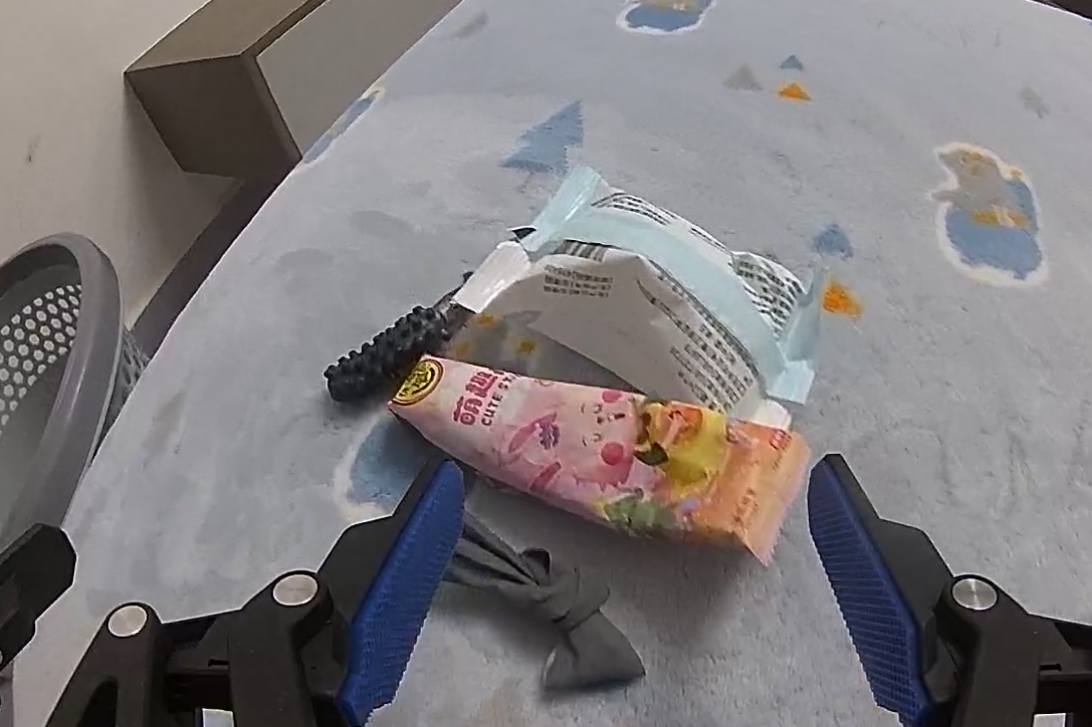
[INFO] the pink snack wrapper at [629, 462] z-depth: 156 mm.
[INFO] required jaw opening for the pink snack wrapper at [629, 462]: 34 mm.
